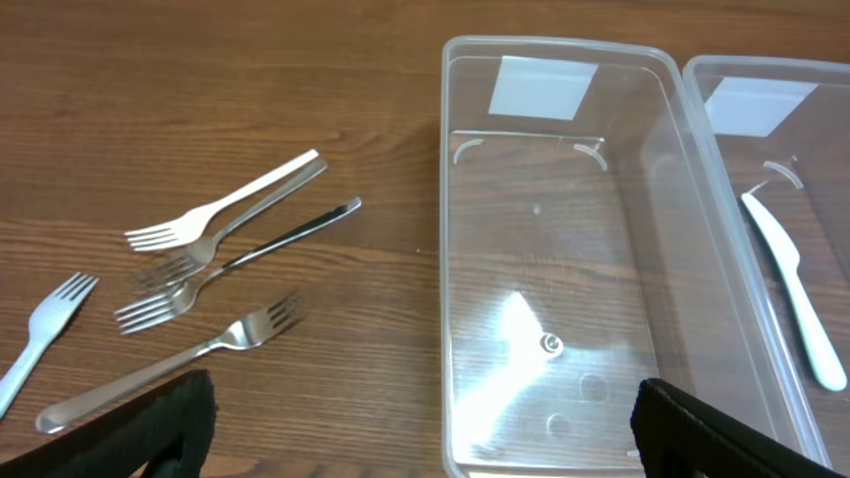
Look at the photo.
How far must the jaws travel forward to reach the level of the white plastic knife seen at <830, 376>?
17.2 cm
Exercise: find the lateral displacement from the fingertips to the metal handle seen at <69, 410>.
24.0 cm left
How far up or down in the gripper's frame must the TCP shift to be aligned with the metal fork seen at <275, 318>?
12.2 cm down
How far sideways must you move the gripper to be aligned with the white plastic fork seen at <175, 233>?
20.4 cm left
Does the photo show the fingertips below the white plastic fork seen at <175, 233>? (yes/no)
yes
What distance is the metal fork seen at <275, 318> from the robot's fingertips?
25.5 cm
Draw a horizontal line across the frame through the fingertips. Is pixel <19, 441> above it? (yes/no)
no
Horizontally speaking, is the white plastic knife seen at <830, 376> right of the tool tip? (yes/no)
yes
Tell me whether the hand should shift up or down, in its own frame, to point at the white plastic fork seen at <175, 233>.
down
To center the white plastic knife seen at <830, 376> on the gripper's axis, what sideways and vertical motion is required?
30.2 cm right / 16.0 cm down
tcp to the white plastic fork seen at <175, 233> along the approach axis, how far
24.4 cm
